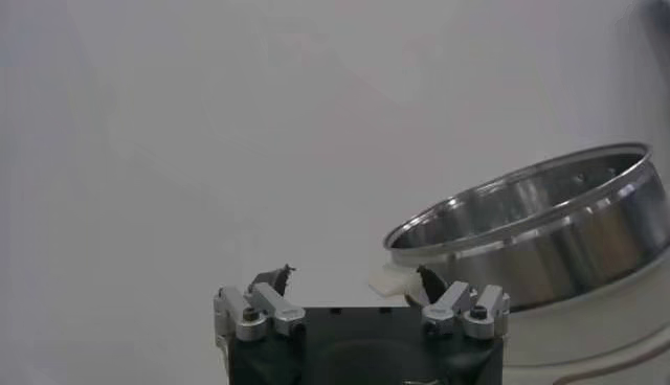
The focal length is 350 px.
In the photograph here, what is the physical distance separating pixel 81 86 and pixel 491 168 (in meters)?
0.779

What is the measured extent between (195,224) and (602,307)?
565 mm

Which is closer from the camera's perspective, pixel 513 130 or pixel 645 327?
pixel 645 327

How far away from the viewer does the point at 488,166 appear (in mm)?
732

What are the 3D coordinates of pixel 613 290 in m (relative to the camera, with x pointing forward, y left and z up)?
(0.275, -0.224, -0.078)

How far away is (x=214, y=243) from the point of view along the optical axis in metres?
0.607

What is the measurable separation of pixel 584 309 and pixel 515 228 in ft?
0.283

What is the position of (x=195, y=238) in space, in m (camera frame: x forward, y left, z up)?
(0.599, 0.247, -0.077)

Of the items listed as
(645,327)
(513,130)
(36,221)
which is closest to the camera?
(645,327)

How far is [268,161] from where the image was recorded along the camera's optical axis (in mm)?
626

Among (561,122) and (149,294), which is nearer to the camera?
(149,294)

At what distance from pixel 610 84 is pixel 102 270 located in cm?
117.1

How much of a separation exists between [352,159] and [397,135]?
107mm

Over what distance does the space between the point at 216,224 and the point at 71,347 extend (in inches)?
11.86

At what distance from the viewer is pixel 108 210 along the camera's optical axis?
56.8 cm

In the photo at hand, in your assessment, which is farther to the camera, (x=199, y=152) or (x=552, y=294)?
(x=199, y=152)

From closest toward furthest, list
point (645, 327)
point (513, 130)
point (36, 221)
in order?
point (645, 327) → point (36, 221) → point (513, 130)

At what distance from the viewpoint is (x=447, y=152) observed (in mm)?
712

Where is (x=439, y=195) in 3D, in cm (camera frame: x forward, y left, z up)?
(70.1, -20.9, -0.2)

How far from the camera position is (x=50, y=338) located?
552mm

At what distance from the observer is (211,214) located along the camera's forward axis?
60.5cm

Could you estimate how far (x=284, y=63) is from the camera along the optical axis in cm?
63.3

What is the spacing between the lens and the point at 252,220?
0.620m
